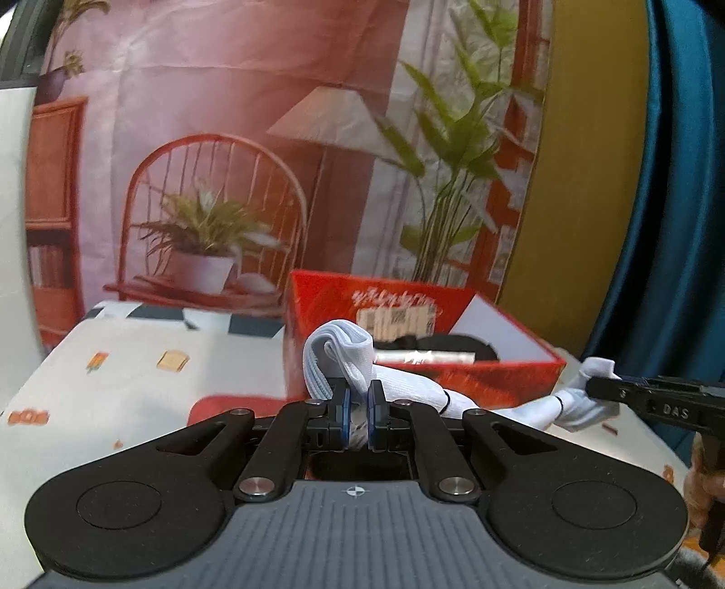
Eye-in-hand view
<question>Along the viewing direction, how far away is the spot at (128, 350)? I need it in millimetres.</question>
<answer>401</answer>
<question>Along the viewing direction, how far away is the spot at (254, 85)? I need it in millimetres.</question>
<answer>516</answer>
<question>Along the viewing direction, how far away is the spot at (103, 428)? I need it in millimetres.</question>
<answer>268</answer>
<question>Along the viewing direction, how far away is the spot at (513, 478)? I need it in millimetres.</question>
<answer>57</answer>
